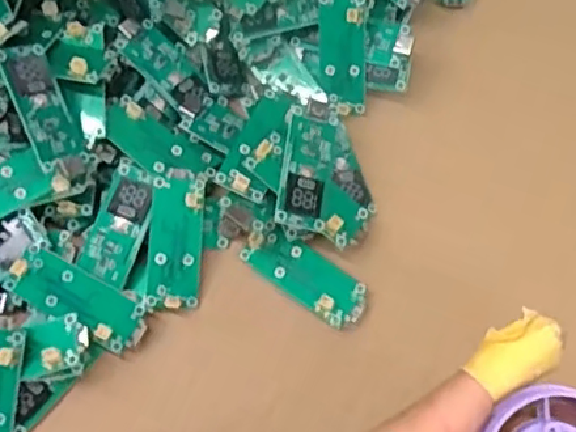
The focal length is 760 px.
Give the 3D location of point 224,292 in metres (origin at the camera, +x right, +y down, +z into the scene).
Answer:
(-0.024, 0.029, 0.291)

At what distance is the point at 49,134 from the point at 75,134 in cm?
1.0

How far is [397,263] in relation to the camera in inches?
11.45

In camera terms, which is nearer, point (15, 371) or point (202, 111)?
point (15, 371)

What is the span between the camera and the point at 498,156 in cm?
31.0

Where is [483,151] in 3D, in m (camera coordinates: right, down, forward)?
(0.082, -0.027, 0.311)

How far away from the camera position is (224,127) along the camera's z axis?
0.996ft

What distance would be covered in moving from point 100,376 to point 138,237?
0.169 feet

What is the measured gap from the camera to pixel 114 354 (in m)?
0.284

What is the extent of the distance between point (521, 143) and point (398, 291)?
85 millimetres

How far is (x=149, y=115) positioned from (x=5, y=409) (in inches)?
4.63

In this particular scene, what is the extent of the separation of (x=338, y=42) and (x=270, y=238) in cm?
8.3

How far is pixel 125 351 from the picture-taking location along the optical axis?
11.14 inches

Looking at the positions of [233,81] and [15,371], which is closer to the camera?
[15,371]

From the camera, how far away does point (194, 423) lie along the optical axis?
0.900 feet

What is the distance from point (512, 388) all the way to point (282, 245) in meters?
0.125

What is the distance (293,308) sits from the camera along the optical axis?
282 millimetres

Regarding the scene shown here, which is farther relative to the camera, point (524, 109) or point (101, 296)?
point (524, 109)

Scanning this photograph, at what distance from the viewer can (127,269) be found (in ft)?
0.951

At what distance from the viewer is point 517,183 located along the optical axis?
0.306m

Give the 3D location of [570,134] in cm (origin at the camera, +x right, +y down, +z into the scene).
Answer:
(11.8, -3.4, 31.1)
